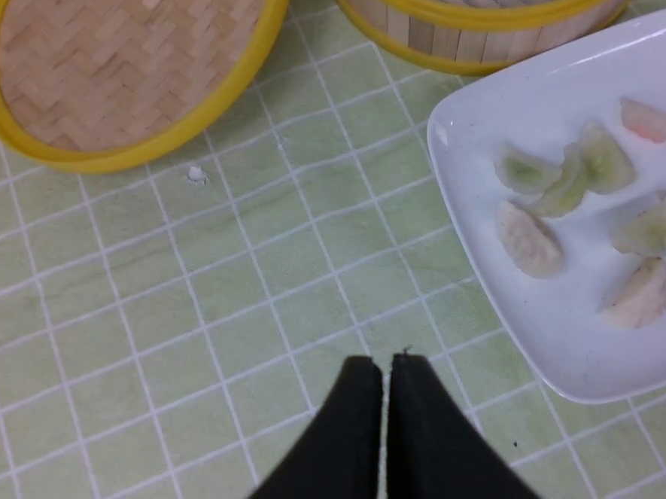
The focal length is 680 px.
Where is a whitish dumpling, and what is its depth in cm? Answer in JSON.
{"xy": [528, 241], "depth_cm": 44.8}
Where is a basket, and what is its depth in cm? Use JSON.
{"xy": [458, 38], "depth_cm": 46.7}
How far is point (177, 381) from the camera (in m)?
0.45
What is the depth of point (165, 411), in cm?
44.4
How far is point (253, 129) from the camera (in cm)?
50.1
